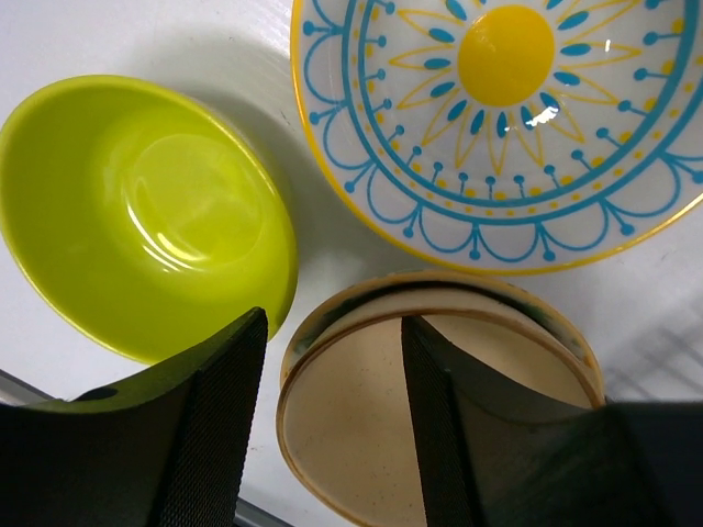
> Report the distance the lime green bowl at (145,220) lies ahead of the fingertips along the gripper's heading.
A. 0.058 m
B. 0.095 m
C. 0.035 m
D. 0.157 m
A.
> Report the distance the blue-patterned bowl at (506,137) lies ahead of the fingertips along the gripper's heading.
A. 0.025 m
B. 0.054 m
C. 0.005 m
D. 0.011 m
B.
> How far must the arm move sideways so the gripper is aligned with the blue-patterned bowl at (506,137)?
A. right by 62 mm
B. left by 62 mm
A.
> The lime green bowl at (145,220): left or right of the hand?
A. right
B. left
B.
